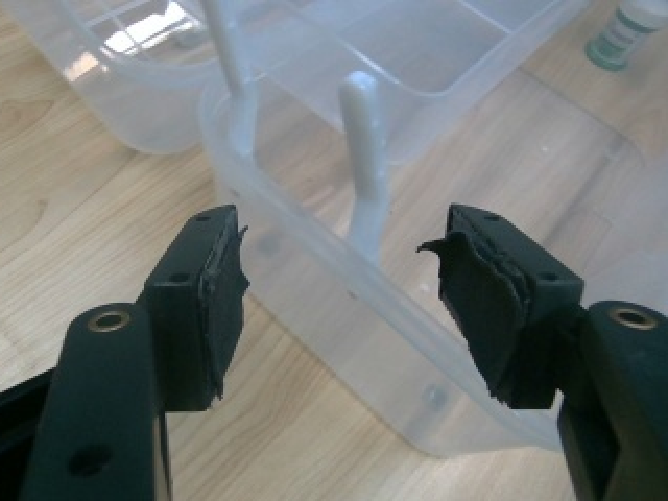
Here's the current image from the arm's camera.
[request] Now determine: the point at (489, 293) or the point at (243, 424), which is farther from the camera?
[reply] point at (243, 424)
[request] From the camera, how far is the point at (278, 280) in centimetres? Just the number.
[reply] 20.6
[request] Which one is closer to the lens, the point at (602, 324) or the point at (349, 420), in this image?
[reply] point at (602, 324)
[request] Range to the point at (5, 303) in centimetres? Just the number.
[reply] 21.3
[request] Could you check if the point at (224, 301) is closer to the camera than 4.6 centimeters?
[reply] nope
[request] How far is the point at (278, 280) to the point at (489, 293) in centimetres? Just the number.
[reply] 12.7
